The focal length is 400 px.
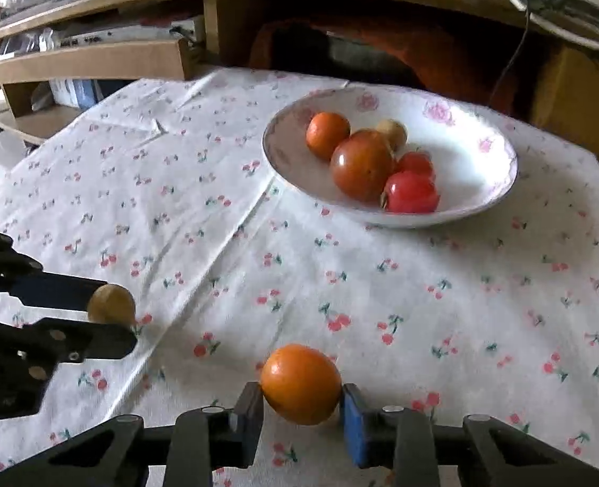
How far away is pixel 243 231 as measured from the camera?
0.255m

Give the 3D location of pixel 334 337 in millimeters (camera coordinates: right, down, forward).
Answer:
(18, 47, 193)

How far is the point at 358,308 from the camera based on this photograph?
0.674 feet

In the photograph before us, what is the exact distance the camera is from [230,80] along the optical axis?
0.433 meters

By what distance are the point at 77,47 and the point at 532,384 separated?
2.281 feet

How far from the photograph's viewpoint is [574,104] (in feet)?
1.067

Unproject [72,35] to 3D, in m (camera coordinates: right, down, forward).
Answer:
(-0.395, -0.382, 0.543)

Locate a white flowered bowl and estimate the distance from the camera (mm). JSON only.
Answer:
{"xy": [461, 145], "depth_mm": 295}

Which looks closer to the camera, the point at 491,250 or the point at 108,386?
the point at 108,386

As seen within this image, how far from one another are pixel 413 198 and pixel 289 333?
4.14 inches

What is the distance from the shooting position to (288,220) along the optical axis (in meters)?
0.260

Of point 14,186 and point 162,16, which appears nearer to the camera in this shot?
point 14,186

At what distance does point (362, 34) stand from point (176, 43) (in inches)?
8.60

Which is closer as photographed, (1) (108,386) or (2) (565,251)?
(1) (108,386)

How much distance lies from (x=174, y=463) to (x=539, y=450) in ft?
0.245

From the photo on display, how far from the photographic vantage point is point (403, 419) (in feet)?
0.286

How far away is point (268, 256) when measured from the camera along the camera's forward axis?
23.7 cm

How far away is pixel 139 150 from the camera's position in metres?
0.340
